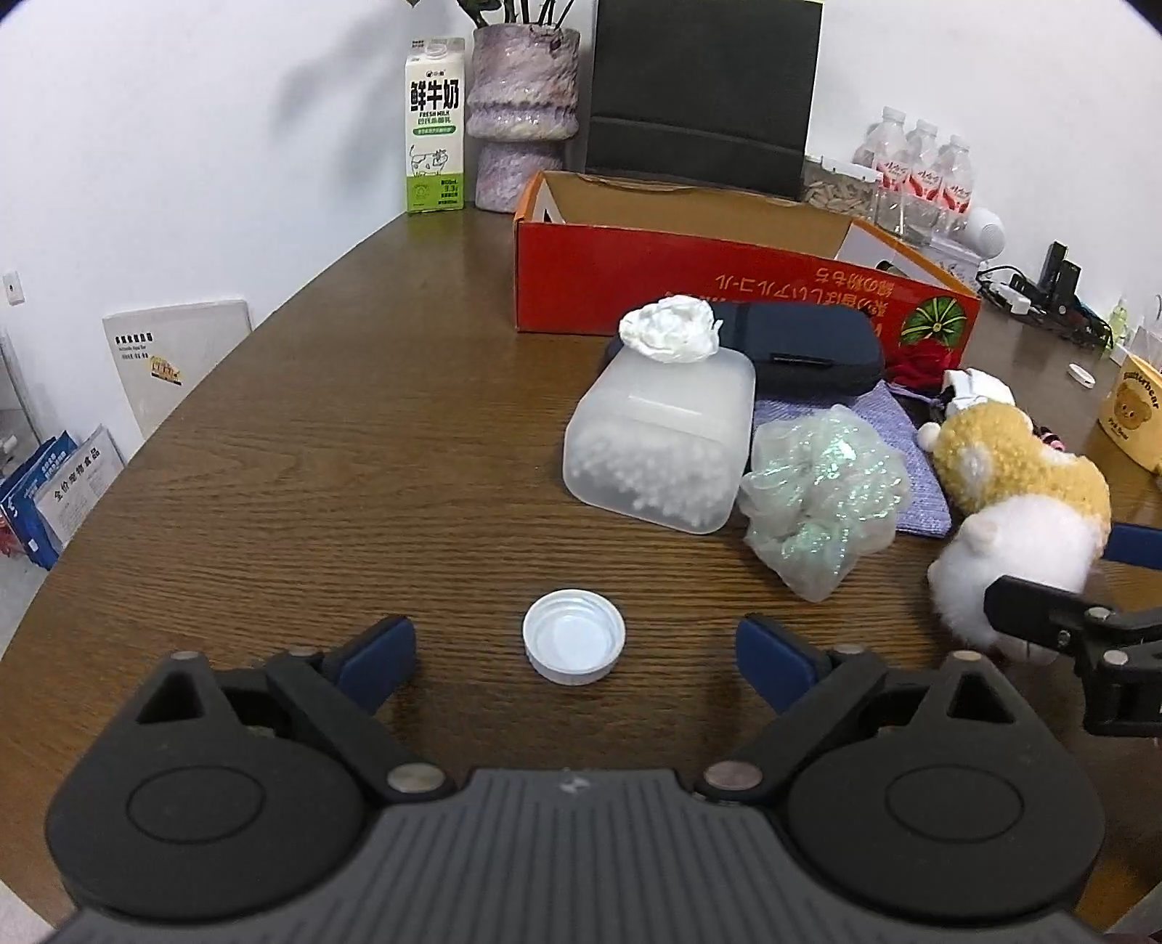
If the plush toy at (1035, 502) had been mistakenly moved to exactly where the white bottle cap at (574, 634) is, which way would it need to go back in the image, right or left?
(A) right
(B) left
(A)
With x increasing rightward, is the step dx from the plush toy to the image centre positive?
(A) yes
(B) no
(B)
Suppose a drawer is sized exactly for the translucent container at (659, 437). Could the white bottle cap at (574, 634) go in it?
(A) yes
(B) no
(A)
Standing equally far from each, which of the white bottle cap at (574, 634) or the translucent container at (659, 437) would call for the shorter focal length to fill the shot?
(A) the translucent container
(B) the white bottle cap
(A)
